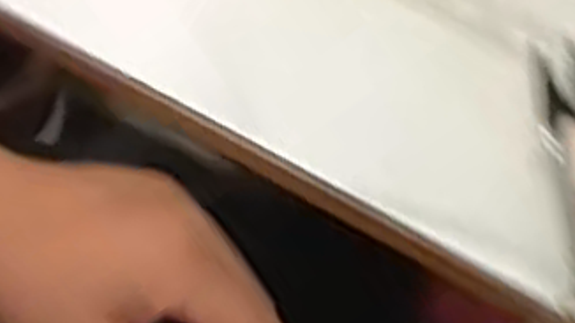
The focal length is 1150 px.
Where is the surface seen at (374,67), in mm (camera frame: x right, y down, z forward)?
(35, -38, 464)

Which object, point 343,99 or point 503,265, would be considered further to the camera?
point 343,99

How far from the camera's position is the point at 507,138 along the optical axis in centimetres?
43.4

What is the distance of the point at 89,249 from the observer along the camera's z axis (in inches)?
16.15

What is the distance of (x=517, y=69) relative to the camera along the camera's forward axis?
442mm

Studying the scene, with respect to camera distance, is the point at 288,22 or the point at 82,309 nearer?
the point at 82,309

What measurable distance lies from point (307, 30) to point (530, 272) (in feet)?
0.454

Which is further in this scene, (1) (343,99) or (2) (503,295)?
(1) (343,99)

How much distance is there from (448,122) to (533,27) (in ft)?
0.165

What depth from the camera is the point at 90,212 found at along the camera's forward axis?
41.4 centimetres

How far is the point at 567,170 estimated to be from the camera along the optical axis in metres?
0.425

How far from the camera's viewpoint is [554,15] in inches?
17.49

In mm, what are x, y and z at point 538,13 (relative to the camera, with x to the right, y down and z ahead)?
(99, -58, 446)

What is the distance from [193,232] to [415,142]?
0.094 meters

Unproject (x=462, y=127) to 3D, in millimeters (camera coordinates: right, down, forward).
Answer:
(68, -13, 442)

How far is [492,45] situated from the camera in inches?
17.63

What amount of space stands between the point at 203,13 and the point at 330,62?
6.0cm

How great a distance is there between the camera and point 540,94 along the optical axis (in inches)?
17.17

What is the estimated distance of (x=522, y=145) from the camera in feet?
1.414

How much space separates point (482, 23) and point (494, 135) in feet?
0.156

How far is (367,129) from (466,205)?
5.3 centimetres
